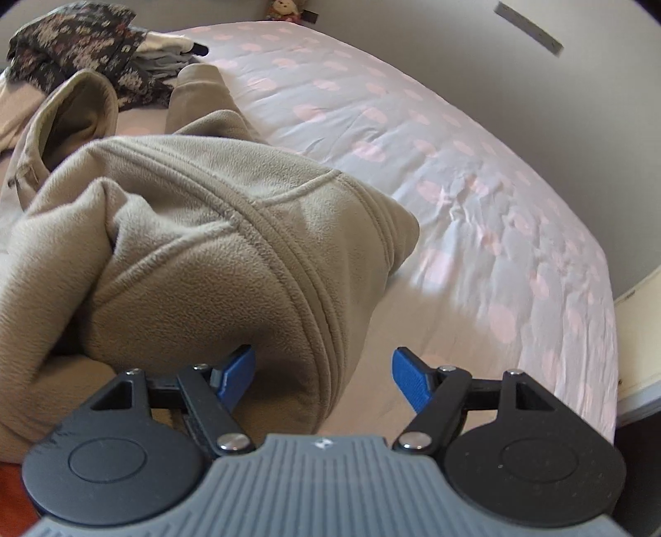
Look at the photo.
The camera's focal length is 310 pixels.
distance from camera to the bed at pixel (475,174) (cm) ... 66.1
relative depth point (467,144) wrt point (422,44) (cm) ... -58.4
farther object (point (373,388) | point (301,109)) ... point (301,109)
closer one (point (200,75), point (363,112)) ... point (200,75)
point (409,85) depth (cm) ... 87.3
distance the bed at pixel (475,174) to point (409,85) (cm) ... 46.4
